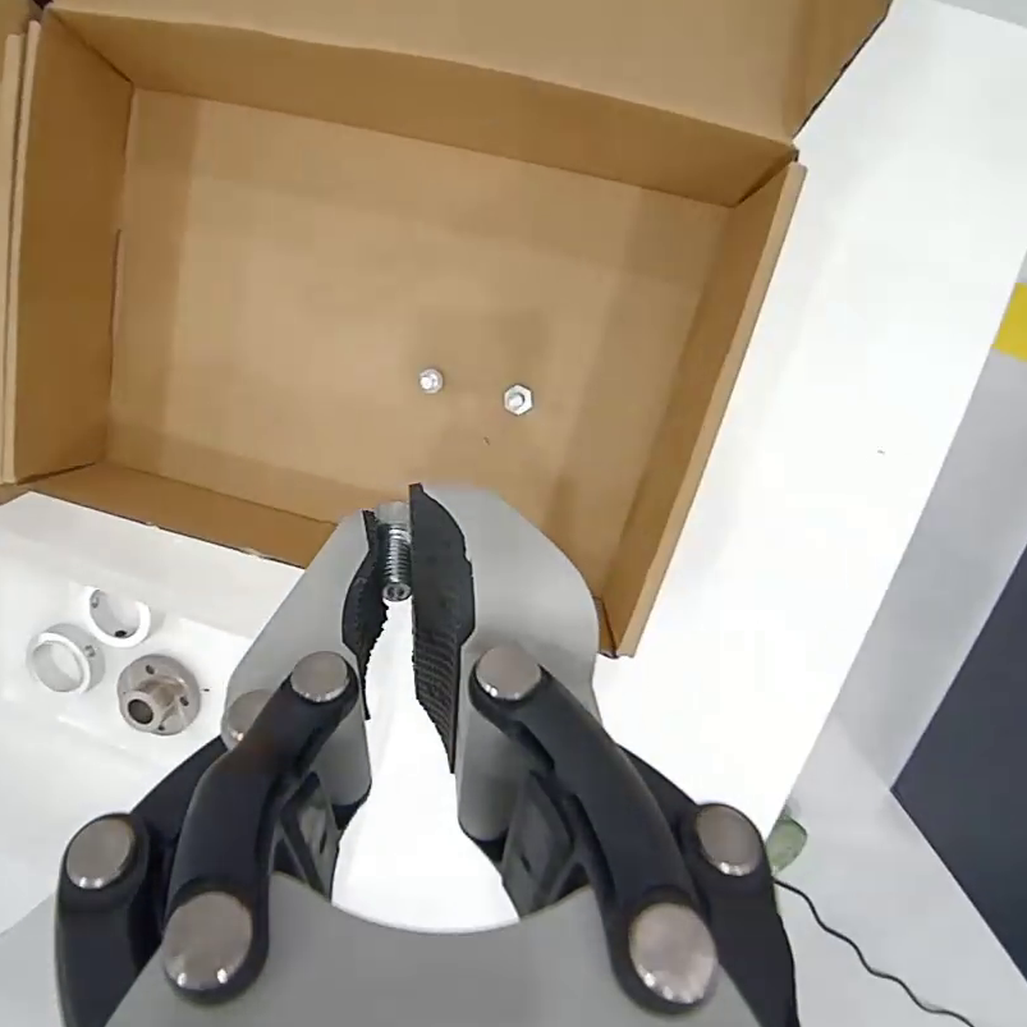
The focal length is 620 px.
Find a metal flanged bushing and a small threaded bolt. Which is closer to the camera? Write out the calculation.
Metal flanged bushing: at (152, 692), depth ≈ 38.1 cm
Small threaded bolt: at (391, 558), depth ≈ 12.7 cm
Comparison: 12.7 < 38.1
Closer to the camera: small threaded bolt
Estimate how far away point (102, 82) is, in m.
0.289
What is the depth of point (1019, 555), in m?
0.943
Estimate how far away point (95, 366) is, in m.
0.337
